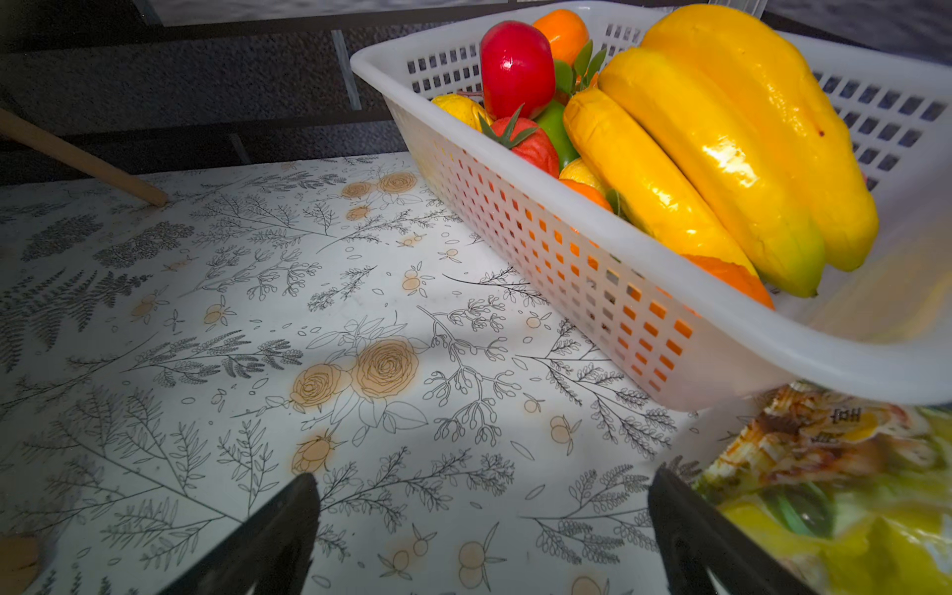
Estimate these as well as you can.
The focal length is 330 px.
Is the fruit basket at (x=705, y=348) on the left or right of the gripper as seen in the photo? right
Camera-to-fruit basket range? Report lengths in millimetres. Roughly is fine. Number only. 115
